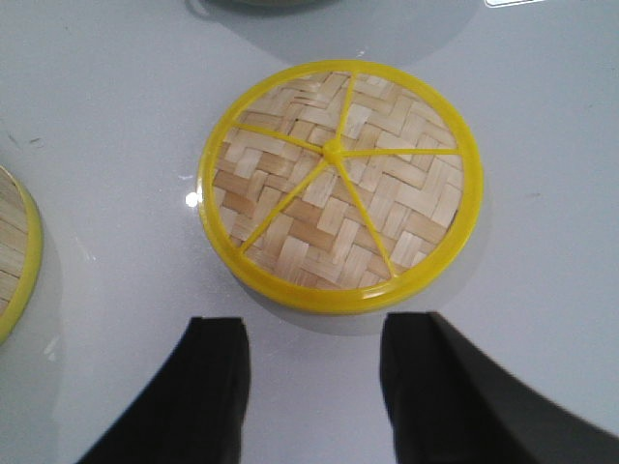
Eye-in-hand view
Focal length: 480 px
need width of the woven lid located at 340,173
22.0 cm
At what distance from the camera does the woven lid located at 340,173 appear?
35.3 cm
